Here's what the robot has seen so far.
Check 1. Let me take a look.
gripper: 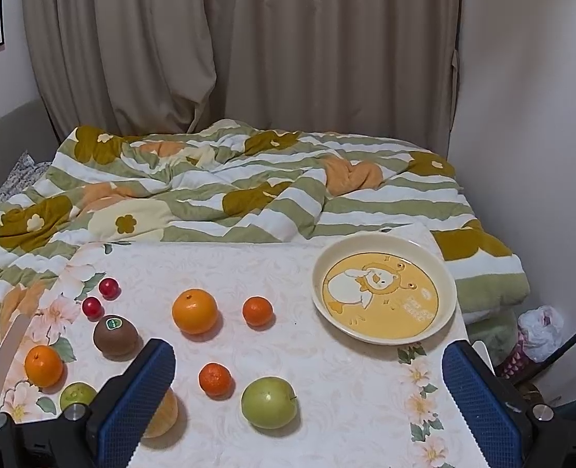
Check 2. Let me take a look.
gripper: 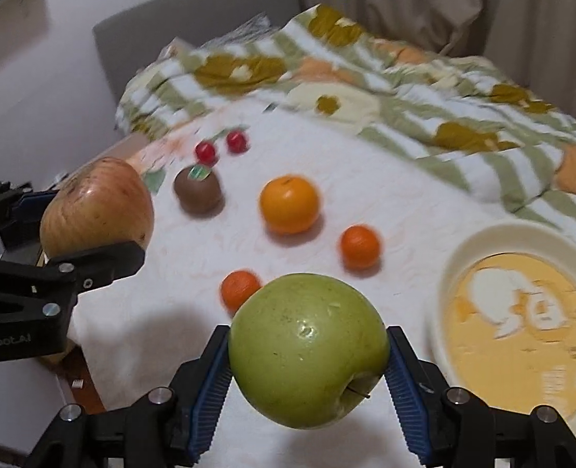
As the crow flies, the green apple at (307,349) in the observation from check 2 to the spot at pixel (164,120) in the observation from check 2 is 107.9 cm.
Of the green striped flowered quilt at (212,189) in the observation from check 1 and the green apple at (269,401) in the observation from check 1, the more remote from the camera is the green striped flowered quilt.
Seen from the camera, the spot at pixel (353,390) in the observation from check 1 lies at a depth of 31.4 cm.
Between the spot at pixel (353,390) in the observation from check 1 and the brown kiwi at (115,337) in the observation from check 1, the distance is 28.9 cm.
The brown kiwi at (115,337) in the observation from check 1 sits 33.6 cm from the camera.
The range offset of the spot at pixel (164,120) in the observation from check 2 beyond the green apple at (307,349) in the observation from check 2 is 89.7 cm.
